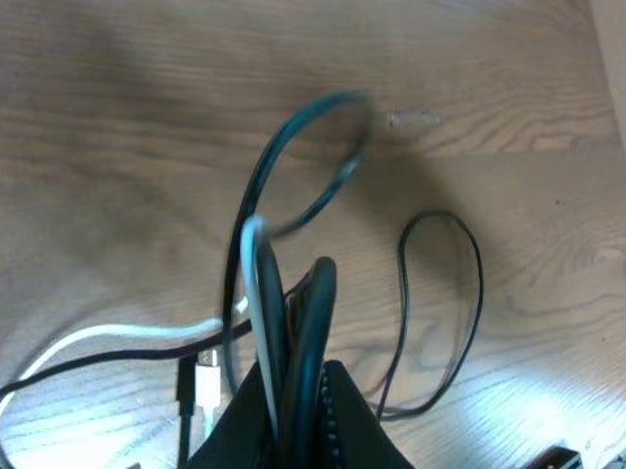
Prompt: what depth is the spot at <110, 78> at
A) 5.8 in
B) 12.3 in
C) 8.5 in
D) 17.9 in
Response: B

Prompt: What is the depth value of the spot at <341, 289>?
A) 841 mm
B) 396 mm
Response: B

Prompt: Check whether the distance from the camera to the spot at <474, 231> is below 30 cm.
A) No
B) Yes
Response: A

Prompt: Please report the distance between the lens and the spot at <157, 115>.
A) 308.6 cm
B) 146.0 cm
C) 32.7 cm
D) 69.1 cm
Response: C

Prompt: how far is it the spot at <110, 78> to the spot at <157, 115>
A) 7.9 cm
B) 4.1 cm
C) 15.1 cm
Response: B

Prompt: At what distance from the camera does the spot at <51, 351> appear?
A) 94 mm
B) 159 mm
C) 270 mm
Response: C

